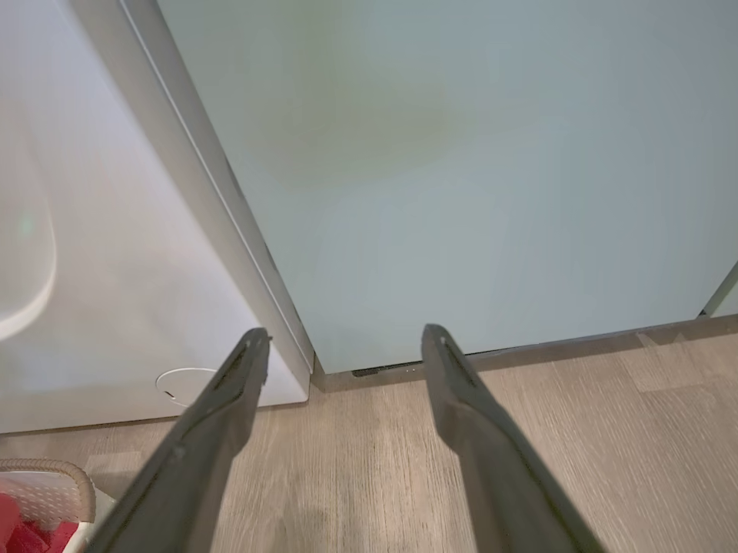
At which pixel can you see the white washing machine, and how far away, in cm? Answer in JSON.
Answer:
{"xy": [103, 253], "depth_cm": 26.2}

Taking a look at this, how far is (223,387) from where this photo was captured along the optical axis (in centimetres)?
7.9

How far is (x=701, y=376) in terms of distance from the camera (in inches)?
18.17

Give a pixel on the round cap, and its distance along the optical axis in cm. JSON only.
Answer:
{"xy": [184, 384], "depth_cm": 41.7}

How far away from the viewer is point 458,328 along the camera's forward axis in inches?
15.14

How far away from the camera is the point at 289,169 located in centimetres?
23.4

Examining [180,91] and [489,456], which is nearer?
[489,456]

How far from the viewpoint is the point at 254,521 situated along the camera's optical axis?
407mm

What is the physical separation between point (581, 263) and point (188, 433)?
0.343m

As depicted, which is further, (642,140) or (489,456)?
(642,140)

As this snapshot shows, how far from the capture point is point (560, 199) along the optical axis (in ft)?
0.909

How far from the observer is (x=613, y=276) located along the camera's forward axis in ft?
1.147

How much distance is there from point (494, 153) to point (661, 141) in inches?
4.35

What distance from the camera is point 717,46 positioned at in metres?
0.209

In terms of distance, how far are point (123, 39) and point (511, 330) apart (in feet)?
1.289

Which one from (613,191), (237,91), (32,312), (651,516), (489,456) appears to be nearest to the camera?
(489,456)

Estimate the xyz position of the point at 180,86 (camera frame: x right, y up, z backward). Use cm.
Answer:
(-10.5, 10.6, -19.9)

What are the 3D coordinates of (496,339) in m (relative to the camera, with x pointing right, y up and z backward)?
(0.134, -0.068, -0.407)

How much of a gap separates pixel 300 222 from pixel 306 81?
0.096 m
